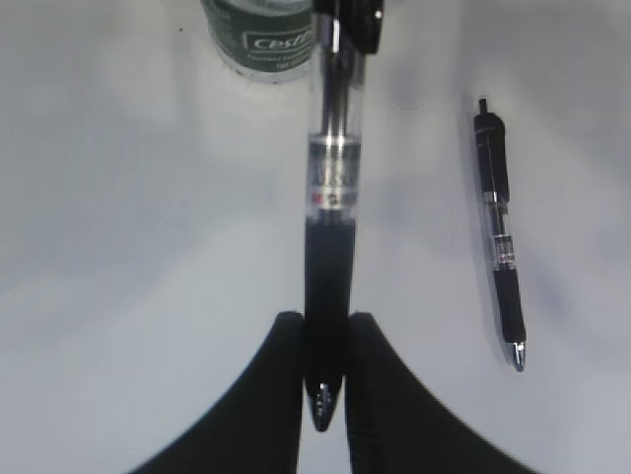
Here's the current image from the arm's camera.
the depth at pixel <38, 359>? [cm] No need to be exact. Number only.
24
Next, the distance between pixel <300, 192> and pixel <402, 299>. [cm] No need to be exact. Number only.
8
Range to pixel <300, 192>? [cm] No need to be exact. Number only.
26
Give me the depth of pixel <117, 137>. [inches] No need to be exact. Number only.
10
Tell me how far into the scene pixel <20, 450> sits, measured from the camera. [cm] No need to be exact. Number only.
24
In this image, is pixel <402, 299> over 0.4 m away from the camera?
No.
